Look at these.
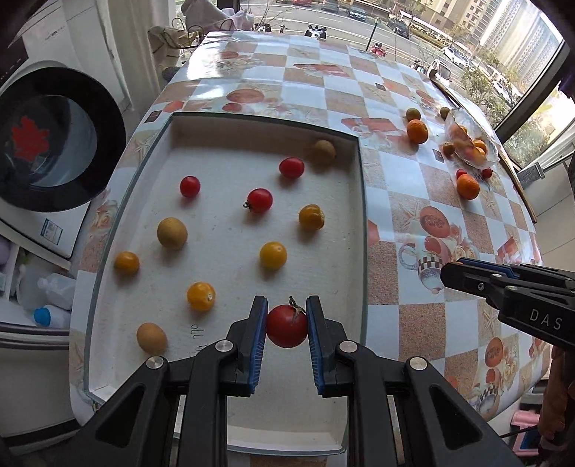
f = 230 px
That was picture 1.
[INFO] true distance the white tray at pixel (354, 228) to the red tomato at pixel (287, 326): 13 cm
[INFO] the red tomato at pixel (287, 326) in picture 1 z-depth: 10 cm
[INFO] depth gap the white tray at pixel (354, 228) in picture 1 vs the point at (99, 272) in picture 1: 7 cm
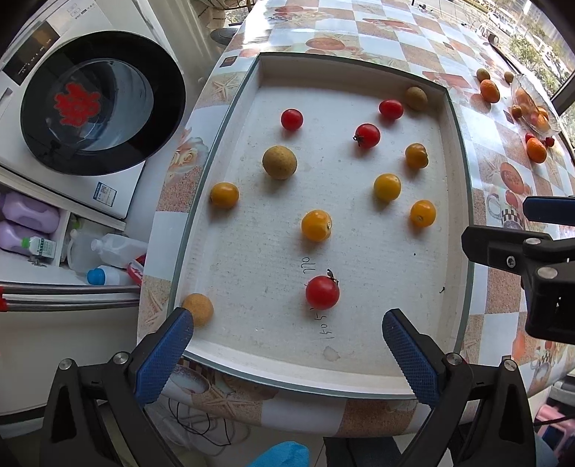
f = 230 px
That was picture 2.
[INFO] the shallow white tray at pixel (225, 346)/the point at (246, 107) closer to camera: the shallow white tray at pixel (225, 346)
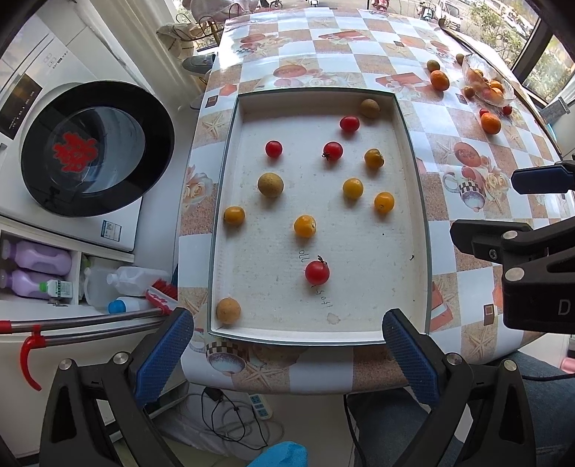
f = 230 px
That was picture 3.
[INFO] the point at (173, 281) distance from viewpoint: 73 cm
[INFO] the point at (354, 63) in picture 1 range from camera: 37 cm
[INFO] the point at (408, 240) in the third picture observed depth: 22 cm
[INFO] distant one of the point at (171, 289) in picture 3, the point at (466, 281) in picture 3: the point at (171, 289) in picture 3
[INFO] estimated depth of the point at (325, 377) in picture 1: 7 cm
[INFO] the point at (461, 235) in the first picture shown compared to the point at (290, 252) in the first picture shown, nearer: the point at (290, 252) in the first picture shown
